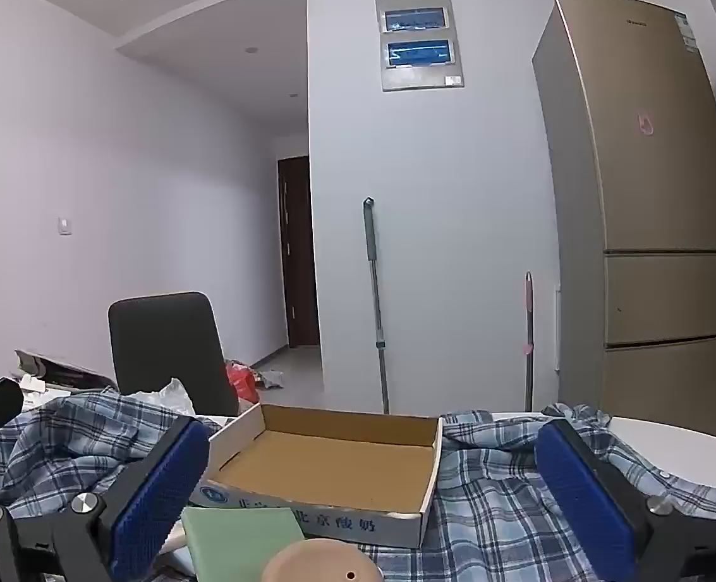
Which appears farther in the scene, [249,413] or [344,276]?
[344,276]

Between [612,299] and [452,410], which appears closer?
[612,299]

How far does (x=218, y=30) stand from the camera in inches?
73.21

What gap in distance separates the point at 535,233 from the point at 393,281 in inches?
22.79

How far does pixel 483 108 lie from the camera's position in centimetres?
135.0

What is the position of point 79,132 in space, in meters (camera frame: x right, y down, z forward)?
(-1.502, -0.870, 1.572)

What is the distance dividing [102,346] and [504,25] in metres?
2.521

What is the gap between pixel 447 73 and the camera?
1.364 meters

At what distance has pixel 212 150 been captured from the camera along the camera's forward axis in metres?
2.959

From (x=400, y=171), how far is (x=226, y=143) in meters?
2.386

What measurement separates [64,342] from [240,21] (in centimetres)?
200.2

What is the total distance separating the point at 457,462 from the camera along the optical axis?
38.2 cm

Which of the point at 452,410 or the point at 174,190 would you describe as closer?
the point at 452,410

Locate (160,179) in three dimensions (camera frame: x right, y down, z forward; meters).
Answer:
(-1.342, -0.764, 2.331)

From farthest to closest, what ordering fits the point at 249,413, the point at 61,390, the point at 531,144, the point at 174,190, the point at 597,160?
the point at 174,190
the point at 531,144
the point at 597,160
the point at 61,390
the point at 249,413

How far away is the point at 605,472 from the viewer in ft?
0.234

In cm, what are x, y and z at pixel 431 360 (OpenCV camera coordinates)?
(28.4, 26.8, 146.3)

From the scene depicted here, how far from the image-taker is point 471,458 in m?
0.381

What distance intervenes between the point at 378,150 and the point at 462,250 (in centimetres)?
50.5

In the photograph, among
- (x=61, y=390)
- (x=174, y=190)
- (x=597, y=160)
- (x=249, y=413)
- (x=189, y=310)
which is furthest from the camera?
(x=174, y=190)

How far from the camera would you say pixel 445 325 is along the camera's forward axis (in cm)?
144.6

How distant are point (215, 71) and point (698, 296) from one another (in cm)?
310.8

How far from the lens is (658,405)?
83.7 centimetres
